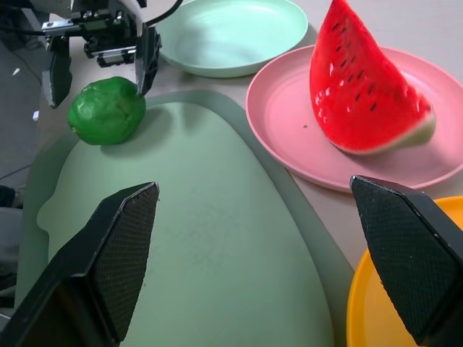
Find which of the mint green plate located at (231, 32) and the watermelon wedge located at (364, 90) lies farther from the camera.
the mint green plate
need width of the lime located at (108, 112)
approx. 2.7 inches
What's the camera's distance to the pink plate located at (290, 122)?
approx. 10.5 inches
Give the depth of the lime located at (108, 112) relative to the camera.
approx. 9.6 inches
